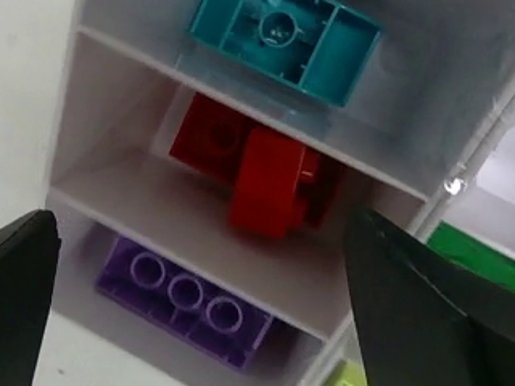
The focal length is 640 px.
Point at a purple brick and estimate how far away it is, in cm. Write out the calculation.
Position in the image: (152, 287)
Opposite edges: (106, 264), (260, 345)
Span in the image = sqrt((260 - 106)^2 + (345 - 264)^2) = 174 px
True span: about 6.3 cm
Depth = focal length * true span / span in the image = 640 * 6.3 / 174 = 23.2 cm
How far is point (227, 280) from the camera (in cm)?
17.7
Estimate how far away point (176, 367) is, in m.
0.213
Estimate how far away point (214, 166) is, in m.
0.240
